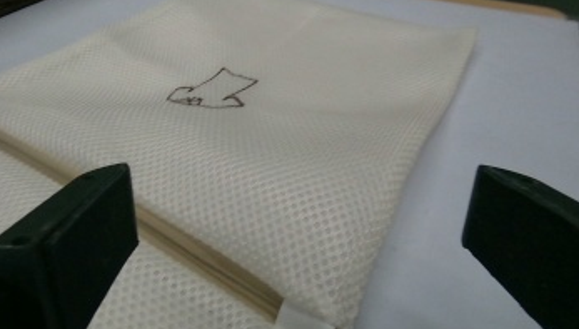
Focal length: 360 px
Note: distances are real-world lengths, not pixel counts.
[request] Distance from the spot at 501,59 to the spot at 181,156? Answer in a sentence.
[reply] It's about 276 mm.
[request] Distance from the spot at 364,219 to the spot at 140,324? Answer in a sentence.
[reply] It's about 105 mm.
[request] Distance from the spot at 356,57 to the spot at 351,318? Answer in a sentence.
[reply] It's about 220 mm.
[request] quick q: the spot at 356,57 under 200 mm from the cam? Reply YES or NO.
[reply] NO
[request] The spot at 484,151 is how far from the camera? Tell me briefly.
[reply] Estimated at 234 mm.
